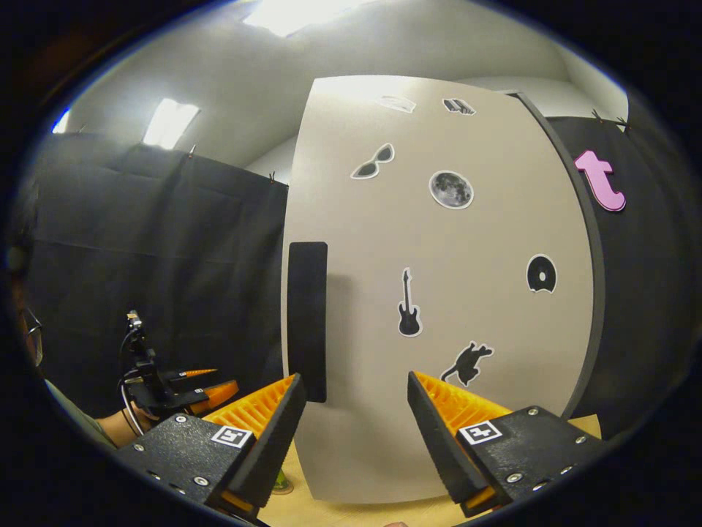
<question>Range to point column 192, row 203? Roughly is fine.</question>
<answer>About 80 cm</answer>
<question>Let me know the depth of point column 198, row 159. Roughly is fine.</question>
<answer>About 82 cm</answer>
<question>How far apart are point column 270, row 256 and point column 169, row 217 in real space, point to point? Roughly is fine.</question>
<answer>About 48 cm</answer>
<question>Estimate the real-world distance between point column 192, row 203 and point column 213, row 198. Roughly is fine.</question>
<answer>About 11 cm</answer>
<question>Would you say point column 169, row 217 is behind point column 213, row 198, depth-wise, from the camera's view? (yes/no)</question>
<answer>No</answer>
